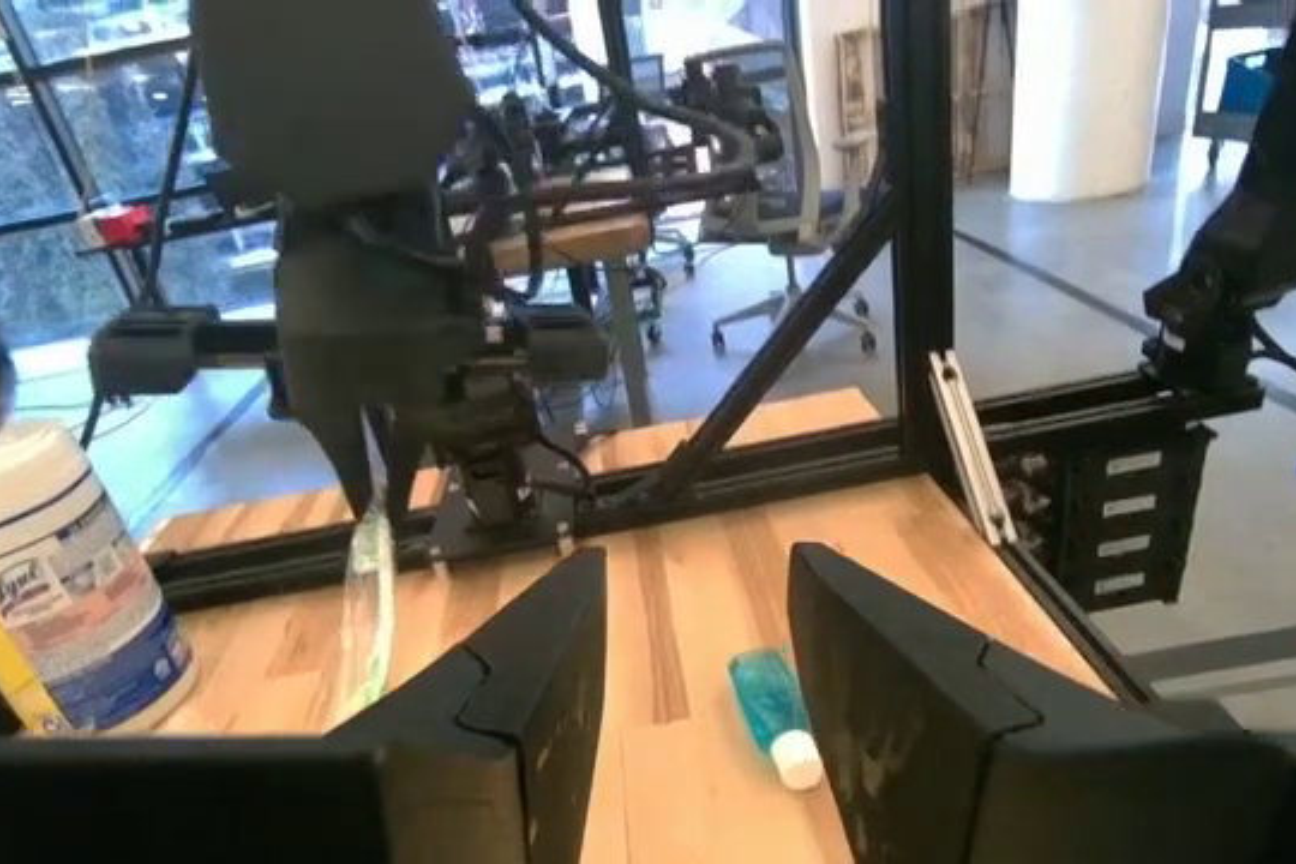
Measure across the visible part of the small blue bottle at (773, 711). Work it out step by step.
Physical span ≈ 8.4 cm
Edge pixels: (756, 652), (796, 790)
Span in pixels = √((796 − 756)² + (790 − 652)²) = 144 px
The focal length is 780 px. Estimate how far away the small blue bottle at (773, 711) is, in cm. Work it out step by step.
Distance from the camera = focal length × physical span / span in pixels = 780 × 8.4 / 144 = 45.5 cm
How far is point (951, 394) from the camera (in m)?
0.594
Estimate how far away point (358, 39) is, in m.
0.185
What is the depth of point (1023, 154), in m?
4.157
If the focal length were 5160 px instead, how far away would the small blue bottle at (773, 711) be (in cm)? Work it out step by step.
Distance from the camera = focal length × physical span / span in pixels = 5160 × 8.4 / 144 = 301.0 cm
